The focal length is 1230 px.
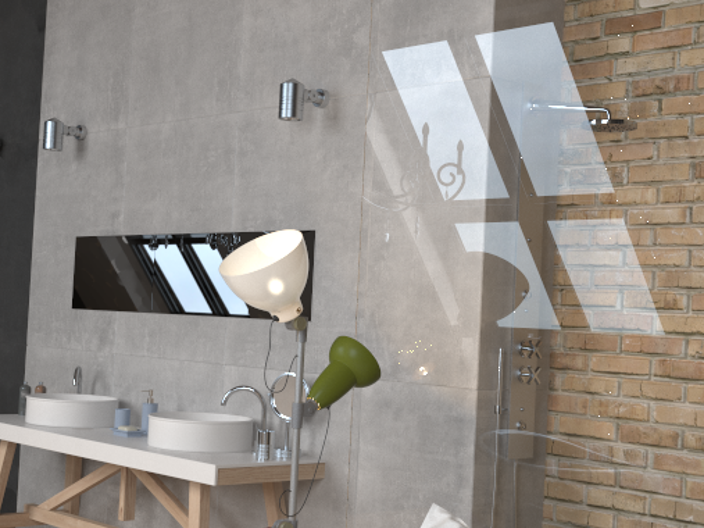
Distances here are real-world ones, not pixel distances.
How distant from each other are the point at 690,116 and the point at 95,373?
381 cm

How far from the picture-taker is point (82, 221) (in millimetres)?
6359

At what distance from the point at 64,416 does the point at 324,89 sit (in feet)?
6.36

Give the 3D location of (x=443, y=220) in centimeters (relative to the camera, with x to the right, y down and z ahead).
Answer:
(28, -13, 375)

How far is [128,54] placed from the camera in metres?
6.16

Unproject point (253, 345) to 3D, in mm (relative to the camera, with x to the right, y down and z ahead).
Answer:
(-428, 352, 5319)

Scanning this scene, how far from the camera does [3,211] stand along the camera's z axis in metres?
6.59

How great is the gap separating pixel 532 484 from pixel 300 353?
763 mm

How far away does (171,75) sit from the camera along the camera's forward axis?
232 inches

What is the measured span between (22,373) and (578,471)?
4104mm

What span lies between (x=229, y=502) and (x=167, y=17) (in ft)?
7.67

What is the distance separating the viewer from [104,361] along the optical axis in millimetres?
6127

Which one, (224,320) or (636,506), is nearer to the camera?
(636,506)

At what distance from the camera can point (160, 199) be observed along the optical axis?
588cm

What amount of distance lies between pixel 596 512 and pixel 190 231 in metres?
2.89

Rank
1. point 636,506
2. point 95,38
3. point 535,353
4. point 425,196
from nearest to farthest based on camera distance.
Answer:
point 636,506
point 535,353
point 425,196
point 95,38

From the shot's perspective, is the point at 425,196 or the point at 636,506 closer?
the point at 636,506

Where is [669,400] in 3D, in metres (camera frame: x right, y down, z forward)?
(0.81, 0.35, 3.17)

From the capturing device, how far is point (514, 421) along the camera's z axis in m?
3.51

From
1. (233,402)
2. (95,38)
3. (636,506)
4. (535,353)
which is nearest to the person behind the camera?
(636,506)

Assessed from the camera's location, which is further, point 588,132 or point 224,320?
point 224,320

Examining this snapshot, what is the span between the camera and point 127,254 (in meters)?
6.04

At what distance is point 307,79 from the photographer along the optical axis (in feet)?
17.0
